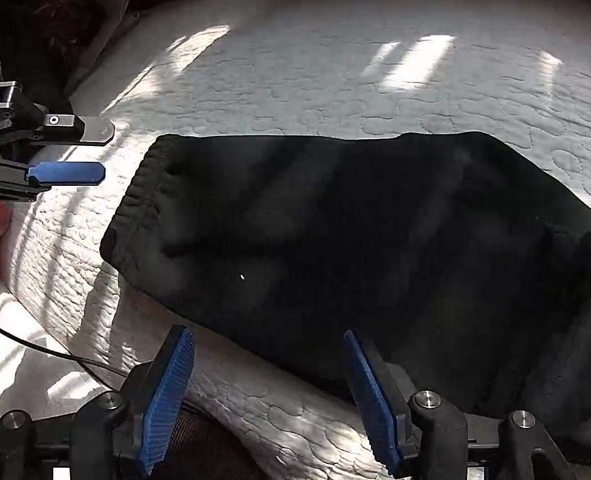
Camera distance of the spot at (111, 206), in millimetres?
288 mm
Could you estimate how far the spot at (14, 339) is from the camera, in millimetres?
307 mm
which is nearer, the spot at (241, 426) or the spot at (226, 44)
The spot at (241, 426)
Calculate the distance from the spot at (241, 426) to the spot at (111, 206). In millimetres, please.
224 mm
Tell me the distance from the camera to the spot at (230, 270). In millimetres, please.
209 mm
Less than 83 mm from the camera: is that where the spot at (184, 443) is?
No
Depth estimate for the spot at (218, 197), please. In millimetres, please.
218 mm
